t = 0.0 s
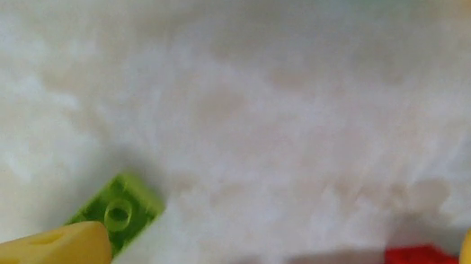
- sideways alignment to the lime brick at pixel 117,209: 8.8 centimetres to the left
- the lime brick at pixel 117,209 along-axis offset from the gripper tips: 7.4 centimetres
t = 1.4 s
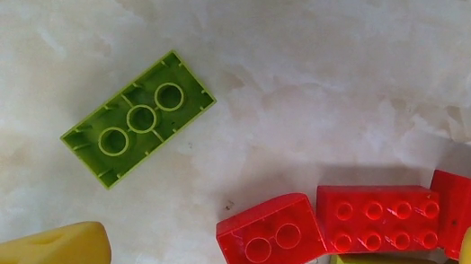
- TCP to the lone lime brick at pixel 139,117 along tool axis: 7.7 centimetres
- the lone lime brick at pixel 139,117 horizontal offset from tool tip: 6.7 centimetres to the left
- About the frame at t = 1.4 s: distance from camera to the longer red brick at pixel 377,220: 18.2 centimetres
